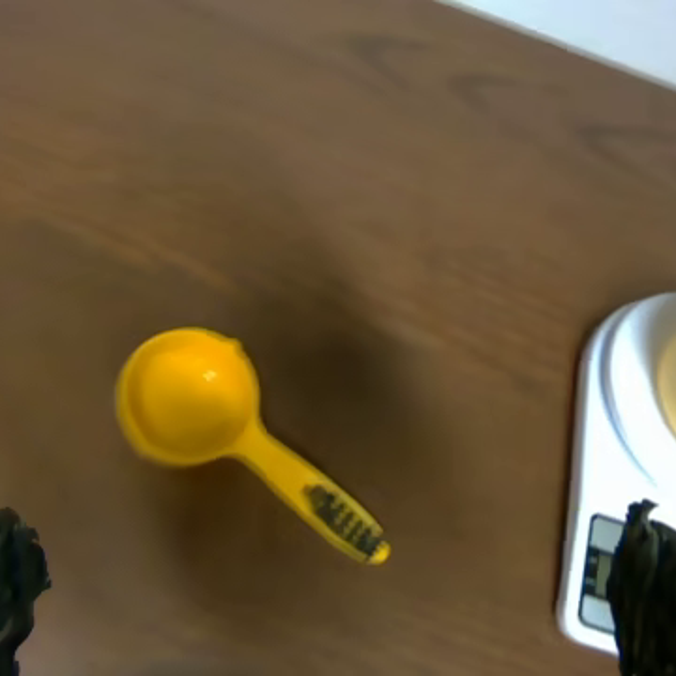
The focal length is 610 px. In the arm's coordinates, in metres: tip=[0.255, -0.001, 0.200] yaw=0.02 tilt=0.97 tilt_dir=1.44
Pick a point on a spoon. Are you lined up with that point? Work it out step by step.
Spoon: at (188, 397)
Spot straight below the gripper: (226, 627)
Offset right in the picture ≈ -0.029 m
Offset up in the picture ≈ 0.106 m
Picture right, in the arm's axes = (cos(yaw), sin(yaw)) = (cos(0.02), sin(0.02)) = (1.000, 0.020)
Picture up, in the arm's axes = (-sin(yaw), cos(yaw)) = (-0.020, 1.000)
Move = offset right * picture right + offset up * picture up = -0.029 * (1.000, 0.020) + 0.106 * (-0.020, 1.000) = (-0.031, 0.105) m
New position = tip + move = (0.255, -0.001) + (-0.031, 0.105) = (0.224, 0.104) m
Length of the move = sqrt((-0.031)^2 + 0.105^2) = 0.109 m
Lined up (within 0.02 m)? 0.109 >= 0.02, so no
